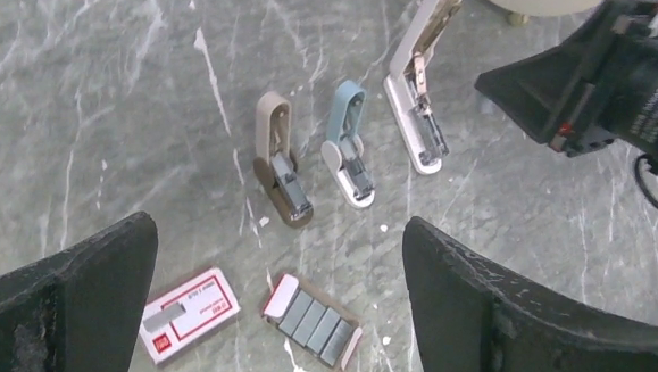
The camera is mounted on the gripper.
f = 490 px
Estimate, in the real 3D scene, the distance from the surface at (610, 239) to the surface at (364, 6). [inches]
15.1 in
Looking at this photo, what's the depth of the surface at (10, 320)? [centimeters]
7.2 cm
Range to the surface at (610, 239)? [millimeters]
578 mm
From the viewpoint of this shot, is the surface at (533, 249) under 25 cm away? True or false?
false
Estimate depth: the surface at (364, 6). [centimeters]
50.9 cm
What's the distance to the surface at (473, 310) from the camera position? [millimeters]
92 mm
